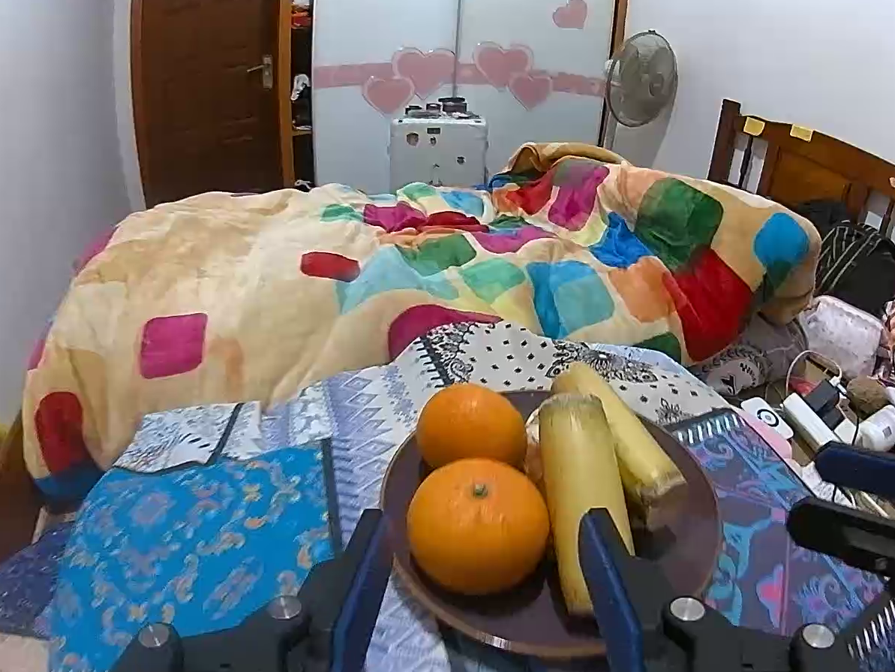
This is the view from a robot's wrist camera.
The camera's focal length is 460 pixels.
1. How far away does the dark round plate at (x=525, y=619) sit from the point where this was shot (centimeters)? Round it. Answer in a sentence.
Looking through the camera, the dark round plate at (x=525, y=619) is about 20 centimeters away.
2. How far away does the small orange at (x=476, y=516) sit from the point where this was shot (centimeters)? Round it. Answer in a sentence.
Looking through the camera, the small orange at (x=476, y=516) is about 19 centimeters away.
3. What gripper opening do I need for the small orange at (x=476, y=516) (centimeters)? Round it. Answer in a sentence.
The real-world width of the small orange at (x=476, y=516) is close to 6 centimeters.
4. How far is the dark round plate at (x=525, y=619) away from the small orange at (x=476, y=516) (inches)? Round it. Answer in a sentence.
As the crow flies, the dark round plate at (x=525, y=619) to the small orange at (x=476, y=516) is 2 inches.
